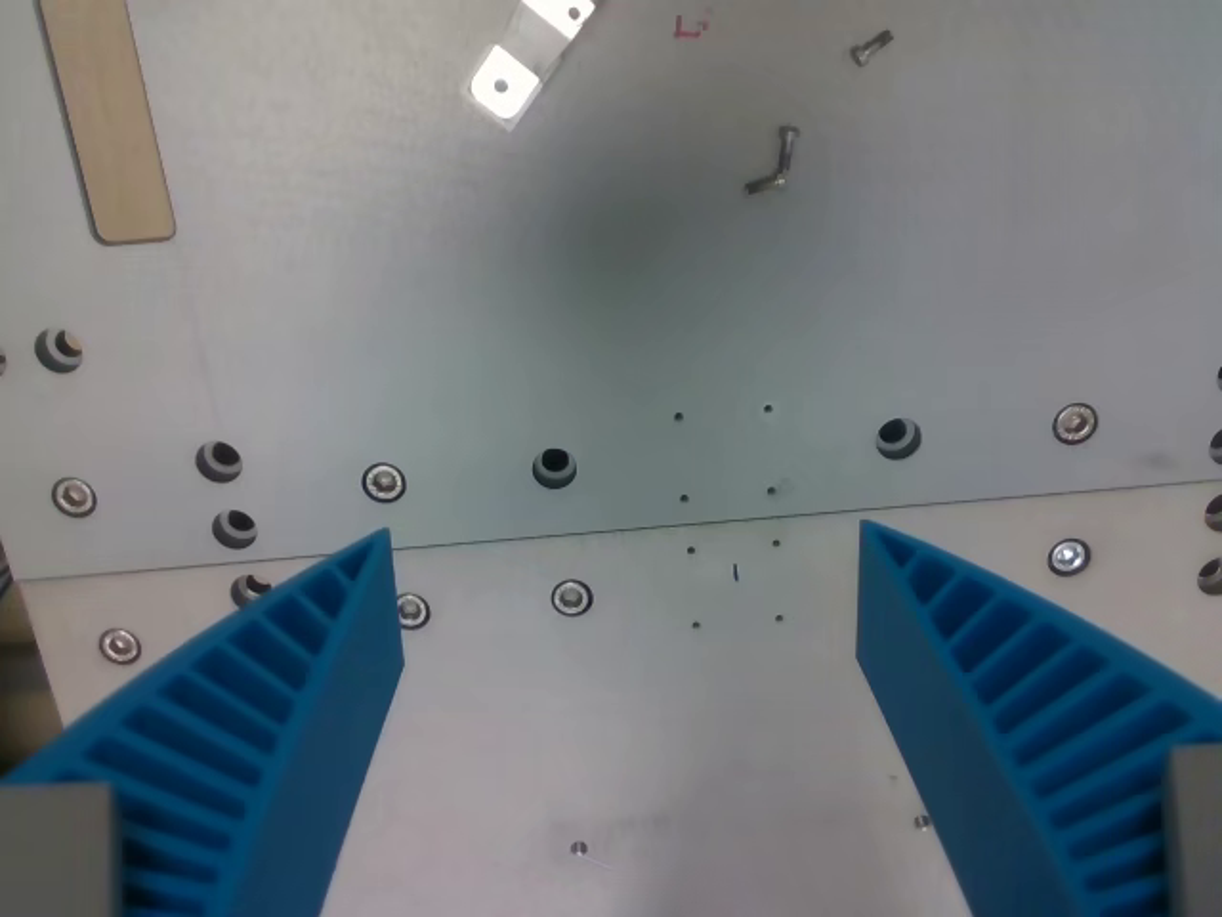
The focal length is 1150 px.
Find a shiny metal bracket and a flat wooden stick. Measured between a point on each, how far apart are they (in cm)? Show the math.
Shiny metal bracket: pixel (526, 58), depth ≈ 32.6 cm
Flat wooden stick: pixel (107, 115), depth ≈ 33.0 cm
Difference across the image ≈ 12.0 cm
Depth difference = 33.0 - 32.6 = 0.4 cm
Distance = √(difference across the image² + depth difference²) = √(12.0² + 0.4²) = 12.0 cm
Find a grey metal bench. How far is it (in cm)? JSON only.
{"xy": [631, 289], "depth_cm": 35.4}
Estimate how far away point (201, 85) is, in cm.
32.7
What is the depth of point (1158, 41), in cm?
32.8
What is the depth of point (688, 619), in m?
0.41
